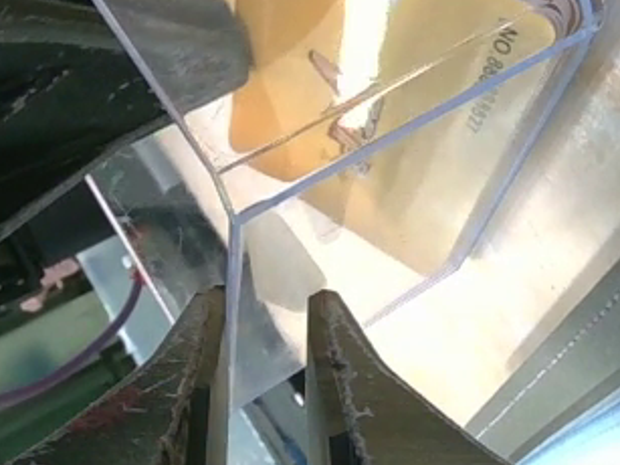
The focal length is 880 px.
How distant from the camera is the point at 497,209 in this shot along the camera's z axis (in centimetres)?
17.2

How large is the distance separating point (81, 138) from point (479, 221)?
0.260 feet

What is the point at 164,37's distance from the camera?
0.503 feet

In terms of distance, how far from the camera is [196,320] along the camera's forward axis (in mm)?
124

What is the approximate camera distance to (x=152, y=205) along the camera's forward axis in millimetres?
464

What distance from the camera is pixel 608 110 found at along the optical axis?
0.434ft

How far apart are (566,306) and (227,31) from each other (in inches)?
3.30

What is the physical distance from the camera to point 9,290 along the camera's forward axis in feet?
1.503

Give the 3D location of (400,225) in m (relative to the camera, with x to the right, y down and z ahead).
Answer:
(0.019, -0.002, 0.188)

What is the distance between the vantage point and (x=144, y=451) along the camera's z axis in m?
0.080

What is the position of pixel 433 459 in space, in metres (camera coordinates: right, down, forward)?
(0.011, 0.020, 0.080)

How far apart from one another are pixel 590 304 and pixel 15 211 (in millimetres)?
104

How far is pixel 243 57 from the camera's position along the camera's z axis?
6.56 inches

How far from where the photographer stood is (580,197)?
149 millimetres

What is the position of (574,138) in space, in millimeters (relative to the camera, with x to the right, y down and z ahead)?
(43, -15, 143)
